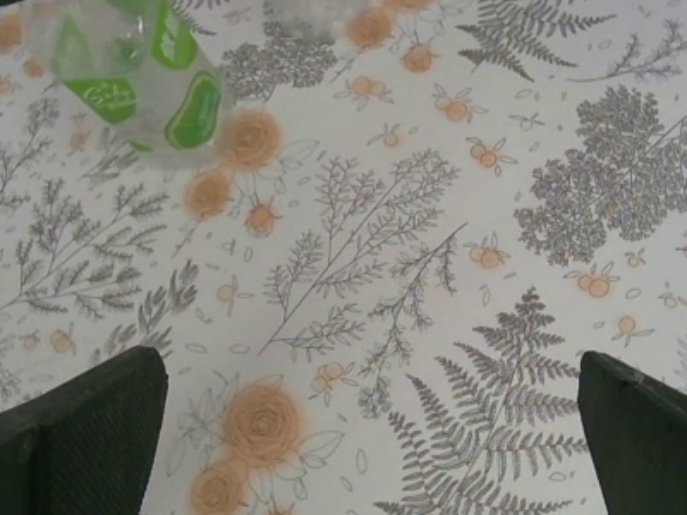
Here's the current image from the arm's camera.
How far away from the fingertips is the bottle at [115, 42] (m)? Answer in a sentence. The bottle at [115, 42] sits 0.235 m from the gripper's fingertips.
